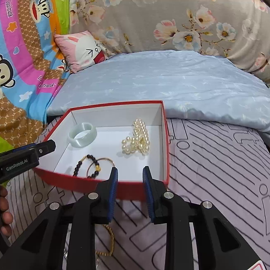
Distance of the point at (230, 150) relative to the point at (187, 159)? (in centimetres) 10.4 cm
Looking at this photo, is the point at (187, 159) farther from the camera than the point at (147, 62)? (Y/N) N
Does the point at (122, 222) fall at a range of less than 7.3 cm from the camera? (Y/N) N
